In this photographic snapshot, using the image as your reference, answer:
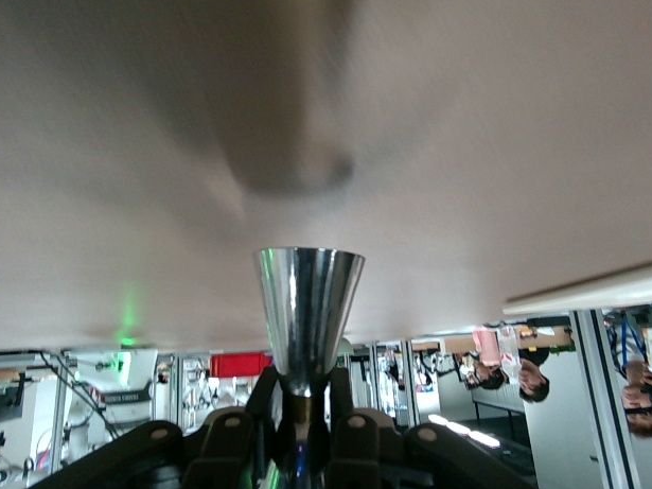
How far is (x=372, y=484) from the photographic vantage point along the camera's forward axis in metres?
0.085

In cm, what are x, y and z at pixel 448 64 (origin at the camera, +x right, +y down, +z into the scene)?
(2.7, -4.0, 9.0)

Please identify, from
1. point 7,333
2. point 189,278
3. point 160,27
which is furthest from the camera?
point 7,333

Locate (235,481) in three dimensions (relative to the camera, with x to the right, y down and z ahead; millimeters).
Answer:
(-19, 50, 86)

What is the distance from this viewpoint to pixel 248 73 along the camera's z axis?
0.294 feet

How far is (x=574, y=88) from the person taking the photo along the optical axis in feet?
0.333

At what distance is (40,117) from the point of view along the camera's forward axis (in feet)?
0.326

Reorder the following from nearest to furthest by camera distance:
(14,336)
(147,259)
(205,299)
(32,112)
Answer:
1. (32,112)
2. (147,259)
3. (205,299)
4. (14,336)

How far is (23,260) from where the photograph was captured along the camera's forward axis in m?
0.216

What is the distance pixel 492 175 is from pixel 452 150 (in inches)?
1.16

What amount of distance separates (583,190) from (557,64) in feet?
0.318

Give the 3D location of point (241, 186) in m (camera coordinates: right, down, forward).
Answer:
(-0.030, -0.020, 0.144)

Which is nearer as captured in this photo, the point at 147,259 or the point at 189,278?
the point at 147,259

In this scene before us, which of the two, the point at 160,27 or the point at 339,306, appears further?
the point at 339,306

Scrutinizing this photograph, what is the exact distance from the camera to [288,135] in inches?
4.52

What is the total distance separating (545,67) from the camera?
93mm

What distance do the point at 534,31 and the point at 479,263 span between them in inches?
9.44

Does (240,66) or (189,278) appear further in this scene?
(189,278)

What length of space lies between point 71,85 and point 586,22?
108 millimetres

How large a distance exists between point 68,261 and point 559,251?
31.0 cm

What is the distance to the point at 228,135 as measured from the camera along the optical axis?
11.3 centimetres

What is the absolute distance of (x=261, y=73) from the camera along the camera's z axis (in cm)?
9.0

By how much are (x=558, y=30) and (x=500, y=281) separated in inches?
13.77
